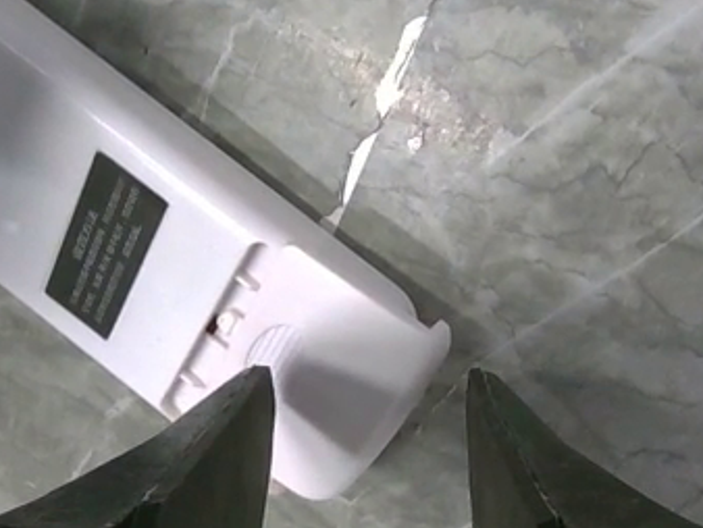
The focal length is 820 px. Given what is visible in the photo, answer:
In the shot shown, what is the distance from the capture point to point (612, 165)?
0.443 ft

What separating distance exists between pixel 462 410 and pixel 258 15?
85 mm

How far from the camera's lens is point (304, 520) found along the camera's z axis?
189 mm

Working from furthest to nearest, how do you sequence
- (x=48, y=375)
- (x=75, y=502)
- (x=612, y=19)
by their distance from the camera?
(x=48, y=375) → (x=612, y=19) → (x=75, y=502)

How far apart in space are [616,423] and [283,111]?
86 mm

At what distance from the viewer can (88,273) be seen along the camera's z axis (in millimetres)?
166

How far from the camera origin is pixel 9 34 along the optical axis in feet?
0.512

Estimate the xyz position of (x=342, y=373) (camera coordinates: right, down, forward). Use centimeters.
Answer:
(-0.2, 2.0, 15.0)

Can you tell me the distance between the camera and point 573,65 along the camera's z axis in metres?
0.133

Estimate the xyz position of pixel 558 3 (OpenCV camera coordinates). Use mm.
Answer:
(33, -42, 131)

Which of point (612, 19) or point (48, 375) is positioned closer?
point (612, 19)

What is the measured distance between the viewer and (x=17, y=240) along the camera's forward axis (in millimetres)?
171

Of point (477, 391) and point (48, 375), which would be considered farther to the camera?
point (48, 375)

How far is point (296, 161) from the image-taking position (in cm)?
16.0

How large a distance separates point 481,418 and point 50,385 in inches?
5.10

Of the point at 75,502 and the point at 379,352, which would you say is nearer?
the point at 75,502

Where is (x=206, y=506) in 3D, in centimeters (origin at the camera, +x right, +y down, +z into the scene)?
(-1.8, 3.0, 10.0)

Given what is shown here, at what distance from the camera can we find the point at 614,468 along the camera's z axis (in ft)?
0.500

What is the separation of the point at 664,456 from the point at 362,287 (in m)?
0.064

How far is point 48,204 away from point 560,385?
0.345ft

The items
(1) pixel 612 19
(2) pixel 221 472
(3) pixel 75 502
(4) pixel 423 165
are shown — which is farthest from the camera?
(4) pixel 423 165

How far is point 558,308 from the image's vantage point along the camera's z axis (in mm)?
147

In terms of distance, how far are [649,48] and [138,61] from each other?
0.323ft
